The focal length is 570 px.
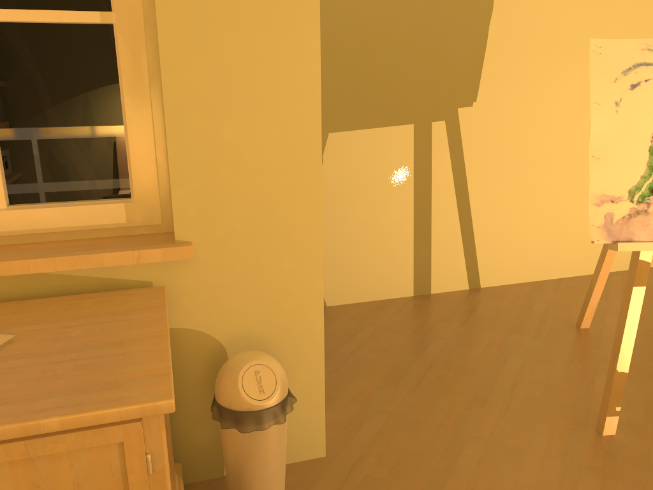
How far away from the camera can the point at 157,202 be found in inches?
69.7

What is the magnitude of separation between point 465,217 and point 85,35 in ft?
8.34

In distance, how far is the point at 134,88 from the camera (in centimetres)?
167

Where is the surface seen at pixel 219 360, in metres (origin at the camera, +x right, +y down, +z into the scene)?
(-0.35, 0.37, 1.83)

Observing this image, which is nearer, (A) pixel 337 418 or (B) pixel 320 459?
(B) pixel 320 459

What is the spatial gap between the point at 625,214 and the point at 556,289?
1784 mm

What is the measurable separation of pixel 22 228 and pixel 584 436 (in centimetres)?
209

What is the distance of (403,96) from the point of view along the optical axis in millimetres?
3257

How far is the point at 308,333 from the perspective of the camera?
1.90 meters

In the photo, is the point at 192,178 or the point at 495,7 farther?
the point at 495,7

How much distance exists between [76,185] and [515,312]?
99.7 inches

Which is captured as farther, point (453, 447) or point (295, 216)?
point (453, 447)

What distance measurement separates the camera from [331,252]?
337 cm

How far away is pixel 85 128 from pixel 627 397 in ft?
7.71

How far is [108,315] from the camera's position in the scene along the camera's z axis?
4.80 feet

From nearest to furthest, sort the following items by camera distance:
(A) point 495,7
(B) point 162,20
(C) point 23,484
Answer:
1. (C) point 23,484
2. (B) point 162,20
3. (A) point 495,7

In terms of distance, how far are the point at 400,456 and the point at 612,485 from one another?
0.70 meters

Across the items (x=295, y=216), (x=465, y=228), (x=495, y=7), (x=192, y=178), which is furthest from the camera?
(x=465, y=228)

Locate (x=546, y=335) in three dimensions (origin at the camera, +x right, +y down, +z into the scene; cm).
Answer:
(117, 48, 301)

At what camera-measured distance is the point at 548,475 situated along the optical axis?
75.9 inches

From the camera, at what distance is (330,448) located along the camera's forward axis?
2086 mm

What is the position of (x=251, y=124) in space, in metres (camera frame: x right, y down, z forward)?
(-0.22, -0.36, 1.67)

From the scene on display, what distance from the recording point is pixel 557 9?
3400 mm
